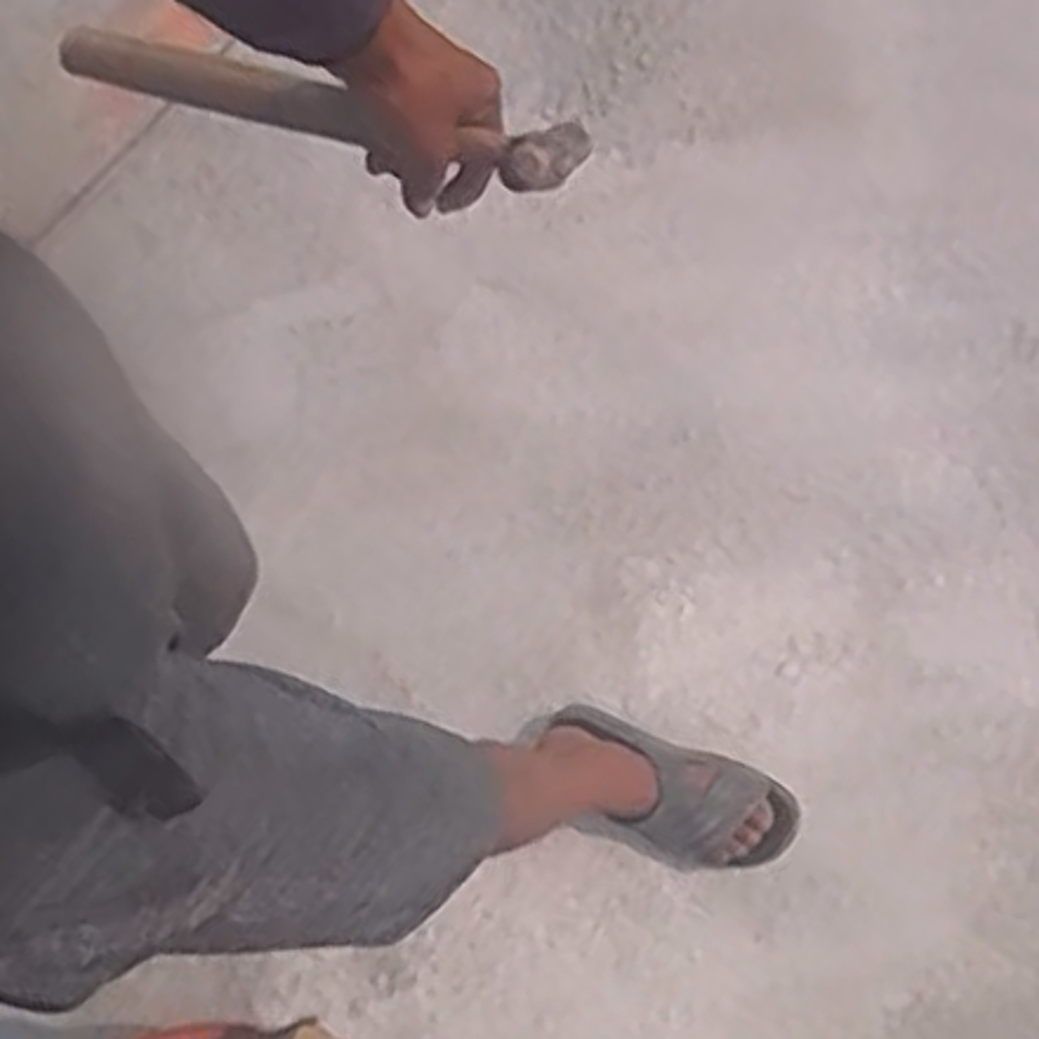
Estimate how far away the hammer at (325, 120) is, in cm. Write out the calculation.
Edges: (59, 62), (584, 165)
Real size across the view ≈ 31.8 cm
Size in the image = √((584 - 59)² + (165 - 62)²) = 535 px
Focal length ≈ 1350 px
Depth = focal length × real size / size in the image = 1350 × 31.8 / 535 = 80.2 cm
